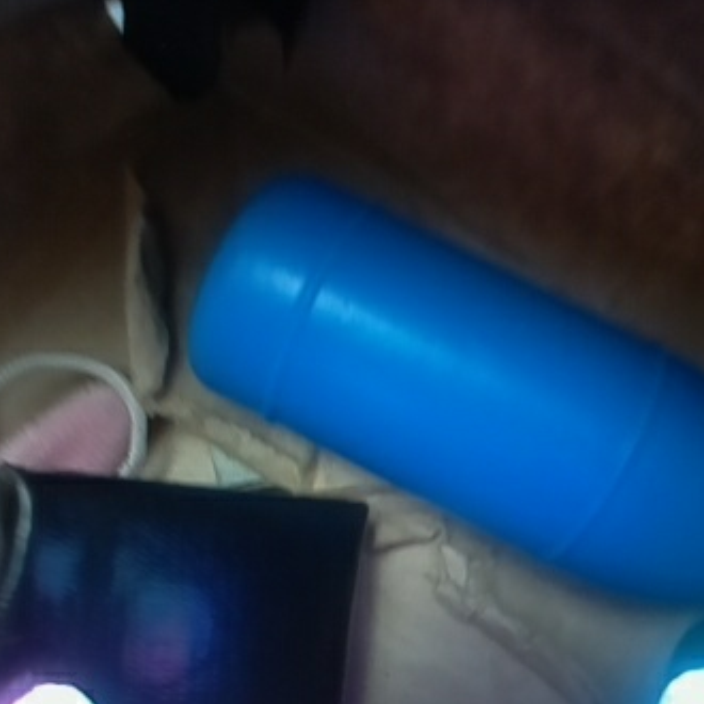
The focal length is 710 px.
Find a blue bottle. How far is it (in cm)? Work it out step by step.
Location: (534, 436)
Edges: (534, 552), (642, 342)
Apparent size = sqrt((642 - 534)**2 + (552 - 342)**2) = 236 px
Actual size ~ 2.9 cm
Distance from the camera = focal length * actual size / apparent size = 710 * 2.9 / 236 = 8.7 cm
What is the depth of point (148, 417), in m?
0.11
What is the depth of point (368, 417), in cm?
8.7
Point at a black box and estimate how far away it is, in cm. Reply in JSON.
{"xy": [182, 658], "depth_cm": 7.9}
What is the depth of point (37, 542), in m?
0.07
